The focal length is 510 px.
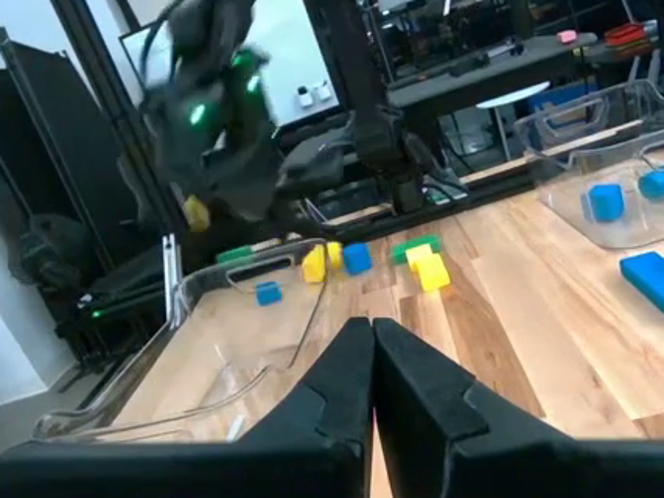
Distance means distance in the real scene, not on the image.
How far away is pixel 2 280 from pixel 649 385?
8.440 feet

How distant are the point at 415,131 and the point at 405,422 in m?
1.09

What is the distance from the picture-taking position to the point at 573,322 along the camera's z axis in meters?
0.41

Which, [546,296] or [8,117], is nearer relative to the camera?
[546,296]

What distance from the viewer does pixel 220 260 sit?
839mm

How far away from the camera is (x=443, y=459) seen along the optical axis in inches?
2.37

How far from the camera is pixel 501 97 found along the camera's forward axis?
112.8 centimetres

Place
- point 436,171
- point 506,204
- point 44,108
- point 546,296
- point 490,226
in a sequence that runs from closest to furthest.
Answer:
point 546,296
point 490,226
point 506,204
point 436,171
point 44,108

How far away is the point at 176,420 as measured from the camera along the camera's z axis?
1.552 feet

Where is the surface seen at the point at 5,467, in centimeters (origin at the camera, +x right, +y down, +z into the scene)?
(-2.3, 1.5, 3.5)

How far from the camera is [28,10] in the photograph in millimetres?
2632

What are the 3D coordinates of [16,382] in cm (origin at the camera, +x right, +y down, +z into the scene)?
(-146.0, 61.4, 231.3)

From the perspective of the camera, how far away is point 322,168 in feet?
1.83

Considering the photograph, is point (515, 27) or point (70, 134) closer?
point (515, 27)

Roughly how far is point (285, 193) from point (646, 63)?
97.67 inches

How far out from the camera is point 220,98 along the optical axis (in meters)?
0.48

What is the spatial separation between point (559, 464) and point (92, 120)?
231.5 centimetres

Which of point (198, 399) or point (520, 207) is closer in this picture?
point (198, 399)

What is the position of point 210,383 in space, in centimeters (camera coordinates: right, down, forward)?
(-12.7, 14.1, 52.8)

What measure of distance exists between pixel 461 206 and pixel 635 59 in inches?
82.95

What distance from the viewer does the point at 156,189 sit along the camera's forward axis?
75.3 centimetres

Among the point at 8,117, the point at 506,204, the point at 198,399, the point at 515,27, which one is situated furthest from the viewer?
the point at 8,117

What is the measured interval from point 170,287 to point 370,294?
333 millimetres
